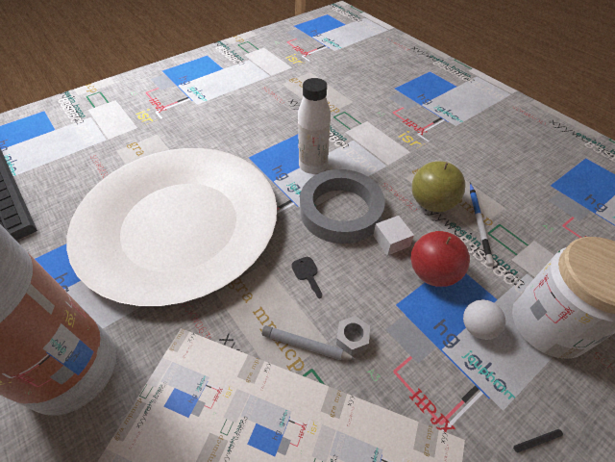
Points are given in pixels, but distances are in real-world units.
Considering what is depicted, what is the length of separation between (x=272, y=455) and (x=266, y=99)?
54.6 cm

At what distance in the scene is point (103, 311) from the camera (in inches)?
16.78

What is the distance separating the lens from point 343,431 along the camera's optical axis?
35.3 centimetres

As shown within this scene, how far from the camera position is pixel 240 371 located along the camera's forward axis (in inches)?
15.20

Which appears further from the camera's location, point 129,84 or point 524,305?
point 129,84

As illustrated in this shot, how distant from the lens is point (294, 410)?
0.36 m

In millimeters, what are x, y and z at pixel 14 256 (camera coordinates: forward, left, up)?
(258, 195, -17)

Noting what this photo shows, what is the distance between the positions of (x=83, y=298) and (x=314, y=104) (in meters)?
0.35

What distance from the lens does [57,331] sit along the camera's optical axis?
0.982 feet

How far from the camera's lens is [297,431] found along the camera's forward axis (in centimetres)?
35.2

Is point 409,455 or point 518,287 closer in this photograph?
point 409,455

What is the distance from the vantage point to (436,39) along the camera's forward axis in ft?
6.87

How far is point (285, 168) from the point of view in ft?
1.86

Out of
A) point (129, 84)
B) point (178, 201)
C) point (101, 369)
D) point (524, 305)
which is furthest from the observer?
point (129, 84)

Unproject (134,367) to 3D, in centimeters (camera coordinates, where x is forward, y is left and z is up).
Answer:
(38.8, 17.4, -13.6)

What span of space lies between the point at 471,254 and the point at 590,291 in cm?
16.1

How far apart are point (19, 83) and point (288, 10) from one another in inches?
58.18

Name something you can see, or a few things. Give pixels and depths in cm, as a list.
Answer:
- block (393, 235): 46.3 cm
- plate (171, 226): 49.5 cm
- marker (306, 344): 39.3 cm
